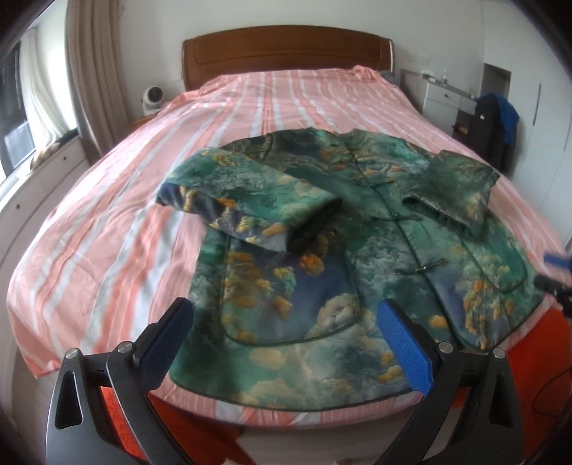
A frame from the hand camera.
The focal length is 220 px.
Question: Which of these two is further from the camera: point x=336, y=426, point x=406, y=226?
Answer: point x=406, y=226

Question: How far back from the lens is point x=244, y=292 (inches)?
Answer: 10

Question: Give me the depth of point x=265, y=105. I need it in inches.
Answer: 43

